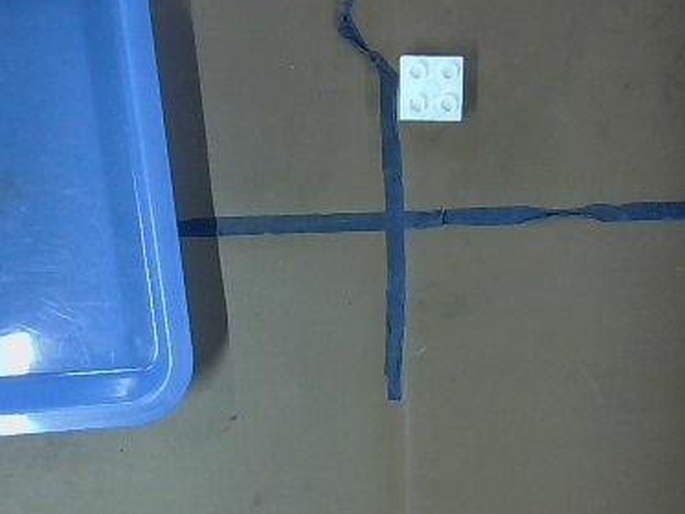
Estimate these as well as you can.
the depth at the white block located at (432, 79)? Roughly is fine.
roughly 43 cm
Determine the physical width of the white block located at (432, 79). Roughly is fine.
roughly 3 cm
